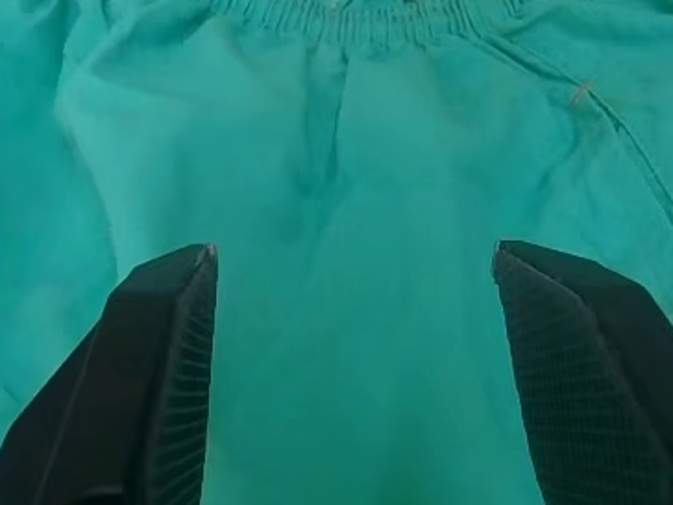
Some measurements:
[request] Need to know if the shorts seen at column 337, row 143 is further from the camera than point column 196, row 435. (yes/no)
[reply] Yes.
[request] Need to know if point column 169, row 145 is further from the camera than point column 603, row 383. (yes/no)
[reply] Yes.
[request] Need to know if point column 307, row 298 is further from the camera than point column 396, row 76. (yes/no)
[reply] No.
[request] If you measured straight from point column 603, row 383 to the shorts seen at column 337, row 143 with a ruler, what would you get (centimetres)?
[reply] 13
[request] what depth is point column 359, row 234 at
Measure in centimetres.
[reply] 19
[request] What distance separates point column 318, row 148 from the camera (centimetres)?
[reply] 20
